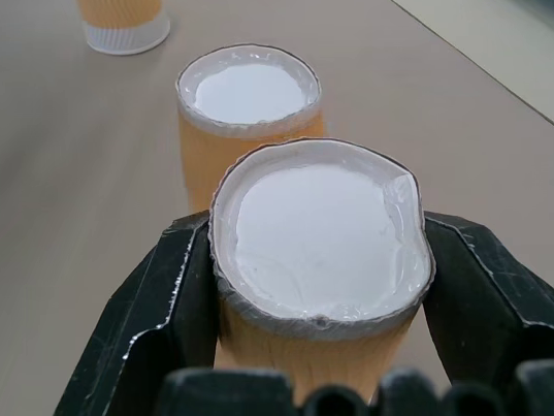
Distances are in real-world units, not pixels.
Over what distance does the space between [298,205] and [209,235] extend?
0.02m

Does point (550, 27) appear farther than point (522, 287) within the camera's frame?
Yes

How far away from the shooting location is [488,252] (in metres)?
0.07

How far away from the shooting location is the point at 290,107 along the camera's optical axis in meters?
0.14

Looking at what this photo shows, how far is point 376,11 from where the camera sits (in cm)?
37.1

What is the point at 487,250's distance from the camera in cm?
7.1

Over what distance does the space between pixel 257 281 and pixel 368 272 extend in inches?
0.87

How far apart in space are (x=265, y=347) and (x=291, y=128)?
0.08 m

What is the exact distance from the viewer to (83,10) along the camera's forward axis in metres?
0.30

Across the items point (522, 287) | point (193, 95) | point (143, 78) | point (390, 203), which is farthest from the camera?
point (143, 78)

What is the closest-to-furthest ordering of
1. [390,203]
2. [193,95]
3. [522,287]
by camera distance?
[522,287]
[390,203]
[193,95]

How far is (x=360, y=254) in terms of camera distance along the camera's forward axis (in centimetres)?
8.5

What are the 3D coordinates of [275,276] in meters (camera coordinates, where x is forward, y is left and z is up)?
(0.080, 0.000, -0.013)

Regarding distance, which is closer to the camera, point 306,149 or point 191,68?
point 306,149

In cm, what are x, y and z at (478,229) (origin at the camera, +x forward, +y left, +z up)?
(7.7, -3.9, -0.4)

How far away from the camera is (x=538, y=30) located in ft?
1.14

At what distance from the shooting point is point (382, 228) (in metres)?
0.09

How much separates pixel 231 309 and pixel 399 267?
0.112 feet

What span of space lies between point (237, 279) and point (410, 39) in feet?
1.06

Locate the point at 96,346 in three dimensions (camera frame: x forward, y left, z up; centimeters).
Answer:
(6.1, 2.7, -2.0)

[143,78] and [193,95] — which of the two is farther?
[143,78]

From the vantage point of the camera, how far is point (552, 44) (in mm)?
331

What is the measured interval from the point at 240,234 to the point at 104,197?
156mm
